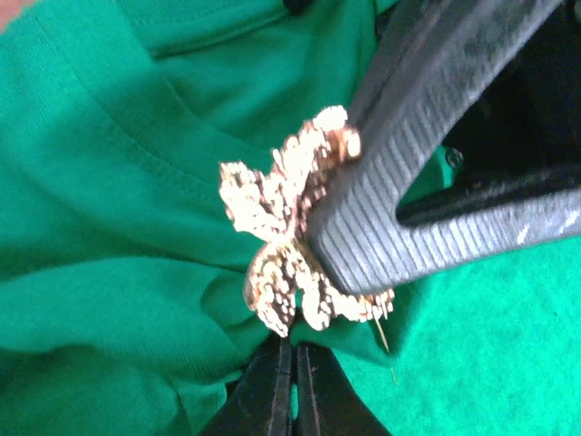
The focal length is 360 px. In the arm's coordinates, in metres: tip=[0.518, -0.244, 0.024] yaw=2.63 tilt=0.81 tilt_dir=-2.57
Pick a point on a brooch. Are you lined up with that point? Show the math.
Brooch: at (282, 236)
Spot straight below the gripper: (281, 347)
Error right in the image ≈ -0.019 m
Error up in the image ≈ 0.022 m
Image right, in the arm's axes = (cos(yaw), sin(yaw)) = (cos(2.63), sin(2.63)) = (-0.872, 0.490)
Image up, in the arm's axes = (-sin(yaw), cos(yaw)) = (-0.490, -0.872)
Move = error right * image right + error up * image up = -0.019 * (-0.872, 0.490) + 0.022 * (-0.490, -0.872) = (0.006, -0.028) m
Goal = tip + move = (0.518, -0.244) + (0.006, -0.028) = (0.524, -0.272) m
Length of the move = sqrt(0.006^2 + (-0.028)^2) = 0.029 m
Lined up (within 0.02 m)? 0.029 >= 0.02, so no
